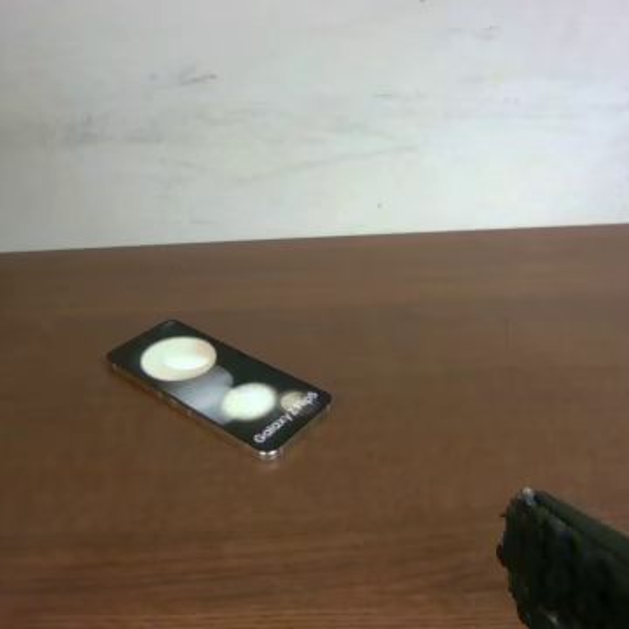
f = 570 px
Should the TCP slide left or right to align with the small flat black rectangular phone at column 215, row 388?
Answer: left
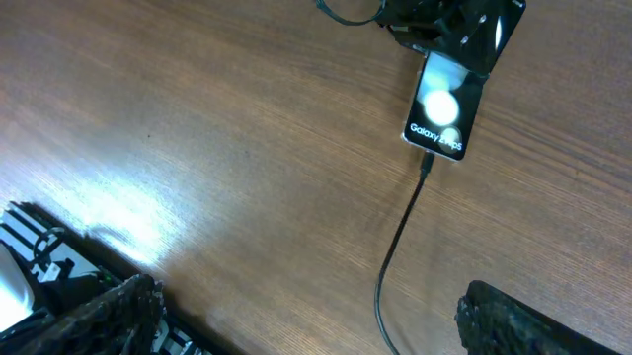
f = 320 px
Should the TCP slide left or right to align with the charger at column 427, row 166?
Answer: right
